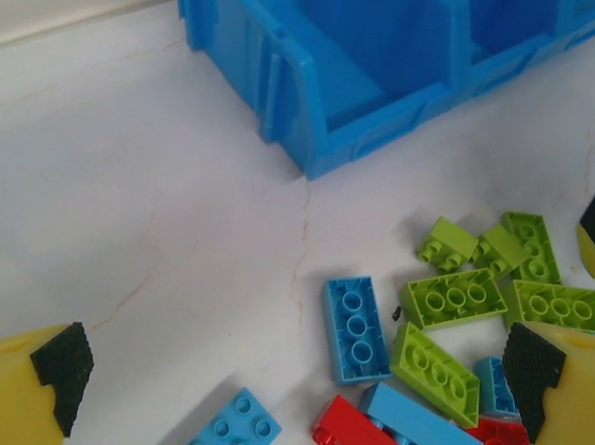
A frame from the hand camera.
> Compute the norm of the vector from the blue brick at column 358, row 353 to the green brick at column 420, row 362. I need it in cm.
About 3.8 centimetres apart.
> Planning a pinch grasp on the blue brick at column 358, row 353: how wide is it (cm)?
I'd put it at 3.4 centimetres.
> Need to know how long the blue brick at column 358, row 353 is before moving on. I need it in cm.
Roughly 6.5 centimetres.
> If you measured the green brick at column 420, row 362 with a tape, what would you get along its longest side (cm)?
My estimate is 6.4 centimetres.
